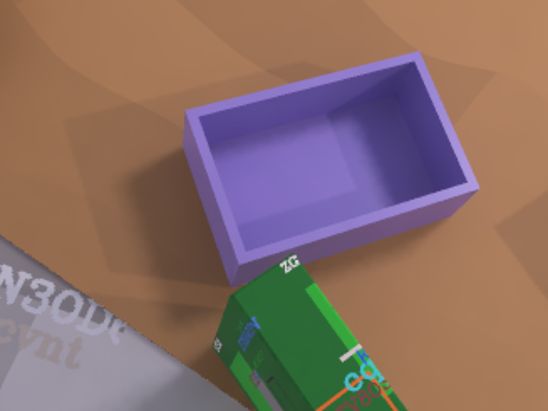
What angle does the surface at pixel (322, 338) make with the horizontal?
Approximately 0°

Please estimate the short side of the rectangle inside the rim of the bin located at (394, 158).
Approximately 2.0 inches

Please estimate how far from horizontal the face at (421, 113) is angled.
Approximately 90°

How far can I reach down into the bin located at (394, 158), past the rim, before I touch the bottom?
Approximately 1.2 inches

